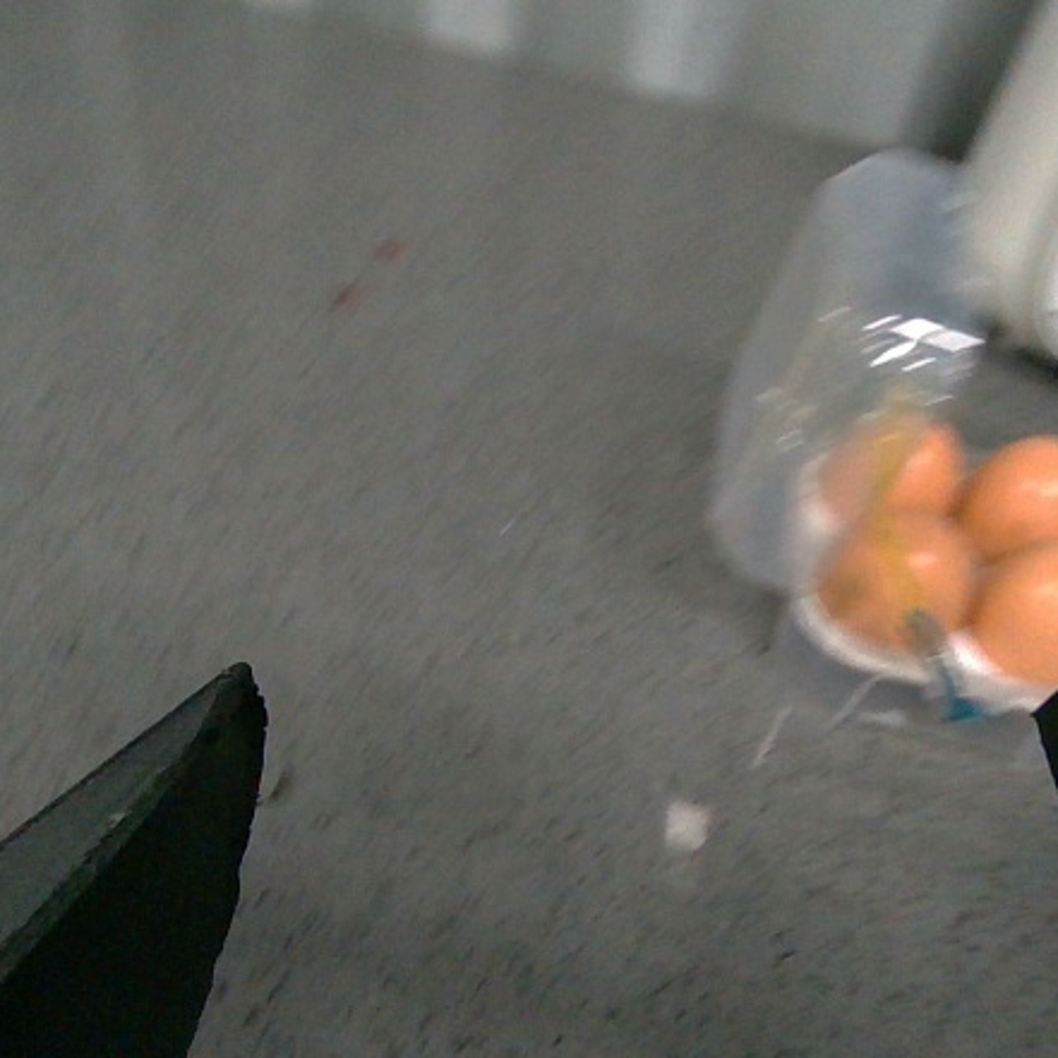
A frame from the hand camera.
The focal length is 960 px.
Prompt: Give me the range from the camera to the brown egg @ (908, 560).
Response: about 10.1 inches

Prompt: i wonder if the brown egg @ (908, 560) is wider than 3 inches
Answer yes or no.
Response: no

